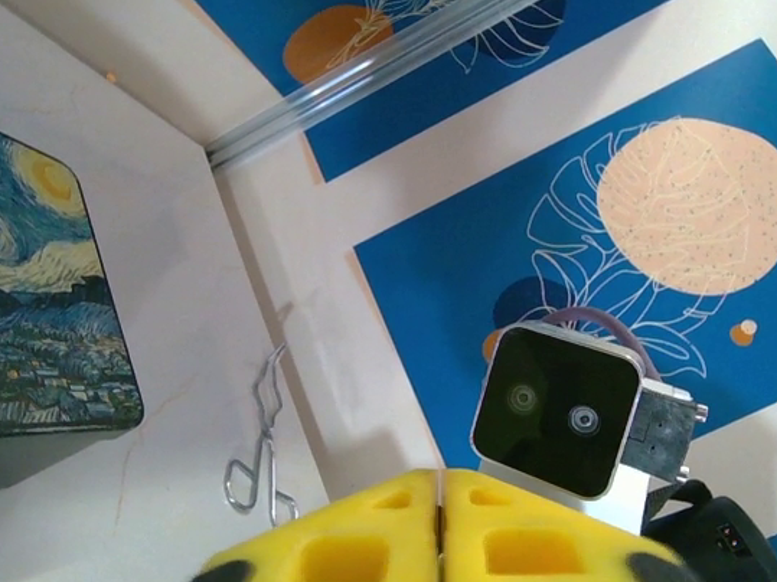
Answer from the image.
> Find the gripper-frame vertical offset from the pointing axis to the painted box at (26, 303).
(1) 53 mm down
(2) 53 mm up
(1) 53 mm down
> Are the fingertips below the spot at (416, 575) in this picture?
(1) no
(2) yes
(1) no
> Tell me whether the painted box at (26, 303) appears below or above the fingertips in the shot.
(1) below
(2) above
(2) above
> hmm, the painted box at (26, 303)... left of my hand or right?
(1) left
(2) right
(1) left
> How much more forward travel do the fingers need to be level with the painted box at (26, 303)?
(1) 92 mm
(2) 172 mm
(2) 172 mm
